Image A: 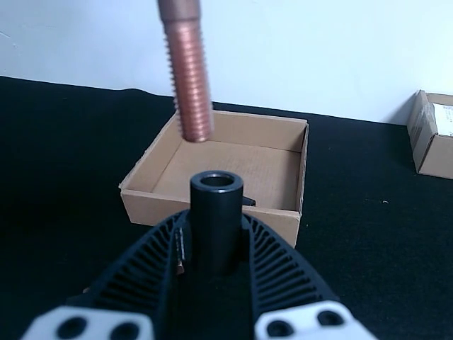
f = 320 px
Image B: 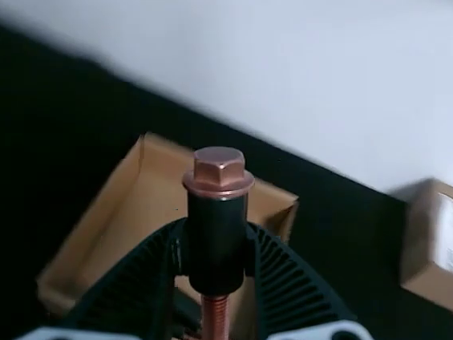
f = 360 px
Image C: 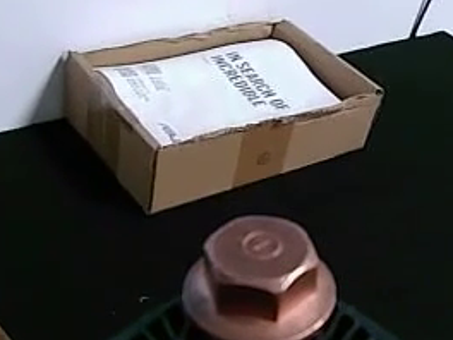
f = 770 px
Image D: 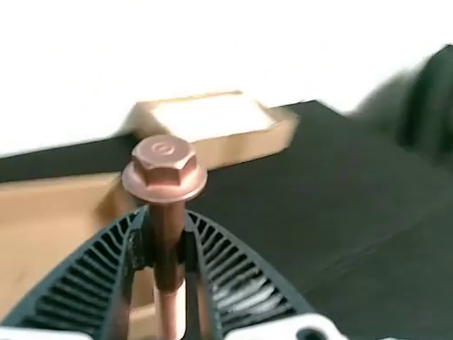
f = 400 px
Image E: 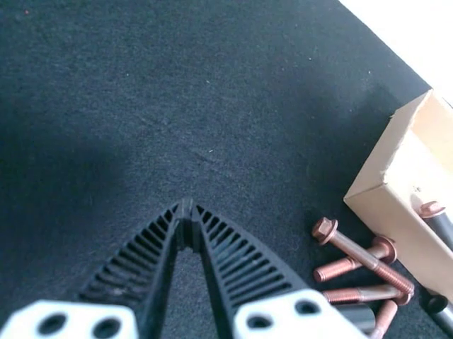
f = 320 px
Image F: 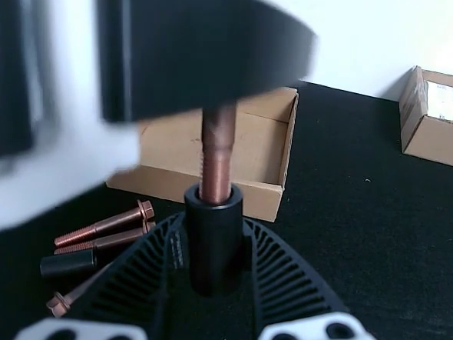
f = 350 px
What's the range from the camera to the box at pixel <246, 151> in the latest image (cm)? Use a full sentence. The box at pixel <246, 151> in the latest image is at a depth of 36.0 cm.
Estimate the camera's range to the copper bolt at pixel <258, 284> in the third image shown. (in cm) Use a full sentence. The distance between the lens and the copper bolt at pixel <258, 284> in the third image shown is 10.6 cm.
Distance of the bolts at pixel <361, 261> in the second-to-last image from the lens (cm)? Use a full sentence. The estimated depth of the bolts at pixel <361, 261> in the second-to-last image from the camera is 21.6 cm.
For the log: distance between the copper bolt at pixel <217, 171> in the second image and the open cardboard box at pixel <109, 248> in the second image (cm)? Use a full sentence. Going straight from the copper bolt at pixel <217, 171> in the second image to the open cardboard box at pixel <109, 248> in the second image covers 21.9 cm.
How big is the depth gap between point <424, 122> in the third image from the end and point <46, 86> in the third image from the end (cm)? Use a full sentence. Point <424, 122> in the third image from the end is farther from the camera than point <46, 86> in the third image from the end by 37.2 cm.
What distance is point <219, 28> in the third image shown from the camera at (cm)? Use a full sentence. Point <219, 28> in the third image shown sits 56.9 cm from the camera.
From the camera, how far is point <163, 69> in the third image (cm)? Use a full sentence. Relative to the camera, point <163, 69> in the third image sits at a depth of 52.6 cm.
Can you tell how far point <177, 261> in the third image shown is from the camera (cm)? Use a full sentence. Point <177, 261> in the third image shown appears at a camera distance of 44.6 cm.
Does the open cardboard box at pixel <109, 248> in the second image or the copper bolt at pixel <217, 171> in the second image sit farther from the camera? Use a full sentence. Comparing how far the open cardboard box at pixel <109, 248> in the second image and the copper bolt at pixel <217, 171> in the second image are from the camera, the farther is the open cardboard box.
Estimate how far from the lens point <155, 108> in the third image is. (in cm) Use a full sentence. The camera sees point <155, 108> in the third image at a depth of 49.2 cm.
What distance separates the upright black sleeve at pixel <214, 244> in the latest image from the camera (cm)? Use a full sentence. The distance between the lens and the upright black sleeve at pixel <214, 244> in the latest image is 11.6 cm.
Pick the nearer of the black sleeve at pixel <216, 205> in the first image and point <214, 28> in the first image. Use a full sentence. Checking the black sleeve at pixel <216, 205> in the first image against point <214, 28> in the first image, the one with less depth is the black sleeve at pixel <216, 205> in the first image.
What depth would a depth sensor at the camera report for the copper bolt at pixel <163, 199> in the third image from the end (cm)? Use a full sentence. Seen from the camera, the copper bolt at pixel <163, 199> in the third image from the end lies at a depth of 10.1 cm.
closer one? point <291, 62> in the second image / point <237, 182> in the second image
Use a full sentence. Of the two, point <291, 62> in the second image and point <237, 182> in the second image, the one nearest the camera is point <237, 182> in the second image.
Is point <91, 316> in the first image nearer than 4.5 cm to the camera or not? No.
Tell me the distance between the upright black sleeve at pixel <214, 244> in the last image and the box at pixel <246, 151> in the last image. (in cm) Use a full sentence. Going straight from the upright black sleeve at pixel <214, 244> in the last image to the box at pixel <246, 151> in the last image covers 25.0 cm.
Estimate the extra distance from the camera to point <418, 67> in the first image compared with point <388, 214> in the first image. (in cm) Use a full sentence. The extra depth of point <418, 67> in the first image over point <388, 214> in the first image is 7.9 cm.
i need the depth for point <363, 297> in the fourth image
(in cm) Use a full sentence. From the lens, point <363, 297> in the fourth image is about 39.2 cm away.
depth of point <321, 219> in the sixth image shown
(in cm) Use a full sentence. The distance from the camera to point <321, 219> in the sixth image shown is 30.2 cm.
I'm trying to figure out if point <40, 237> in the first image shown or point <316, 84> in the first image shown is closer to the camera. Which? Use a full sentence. From the camera's viewpoint, the closer of point <40, 237> in the first image shown and point <316, 84> in the first image shown is point <40, 237> in the first image shown.
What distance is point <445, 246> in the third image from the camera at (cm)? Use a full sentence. In camera coordinates, point <445, 246> in the third image has a depth of 49.2 cm.
